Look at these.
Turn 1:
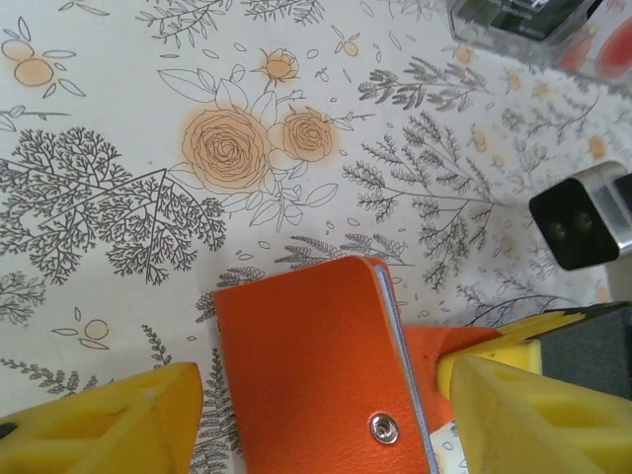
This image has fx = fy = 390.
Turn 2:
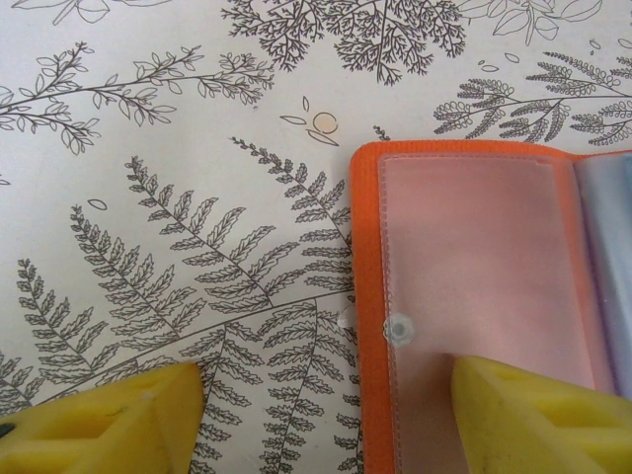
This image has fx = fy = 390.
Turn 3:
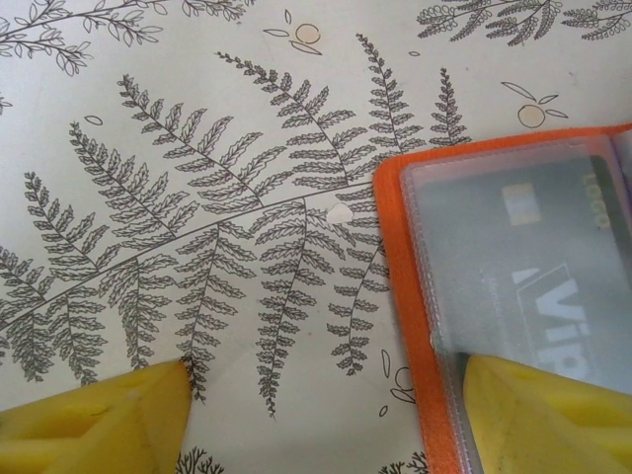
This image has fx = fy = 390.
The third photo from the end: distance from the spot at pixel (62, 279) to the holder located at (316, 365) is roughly 97mm
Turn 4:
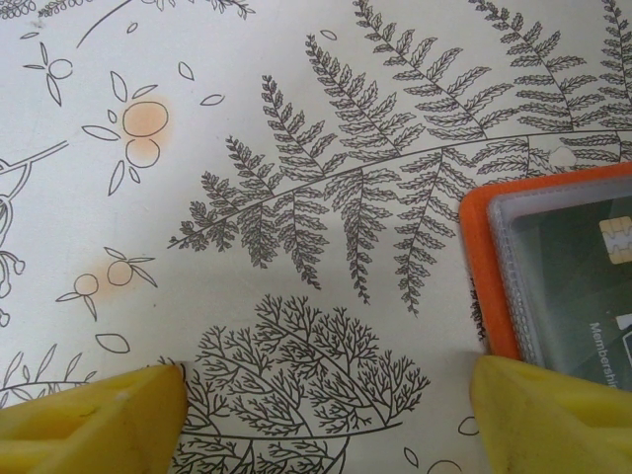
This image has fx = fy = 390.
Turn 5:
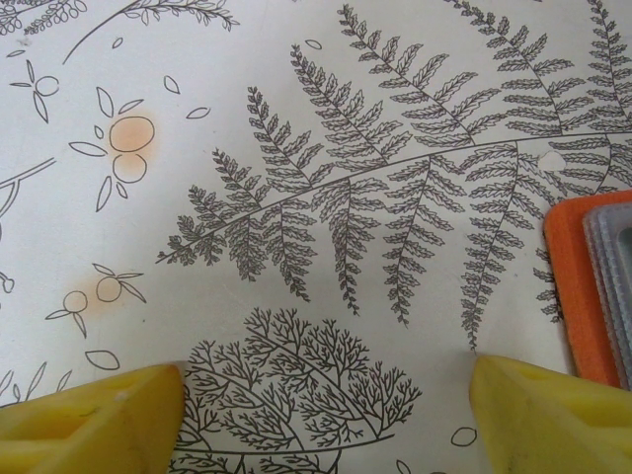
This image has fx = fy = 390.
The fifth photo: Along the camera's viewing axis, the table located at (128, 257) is 101mm out.
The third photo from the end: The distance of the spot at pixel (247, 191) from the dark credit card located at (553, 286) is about 86mm.
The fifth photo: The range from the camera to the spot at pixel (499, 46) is 111mm.
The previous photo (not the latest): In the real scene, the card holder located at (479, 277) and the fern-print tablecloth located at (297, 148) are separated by 59mm, point to point.
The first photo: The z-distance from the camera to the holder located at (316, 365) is 118mm.
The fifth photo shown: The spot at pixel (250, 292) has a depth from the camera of 99mm.
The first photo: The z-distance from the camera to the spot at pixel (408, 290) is 198mm.
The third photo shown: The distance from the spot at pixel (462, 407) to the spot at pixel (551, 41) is 117mm.
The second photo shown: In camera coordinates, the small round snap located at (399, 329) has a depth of 98mm.
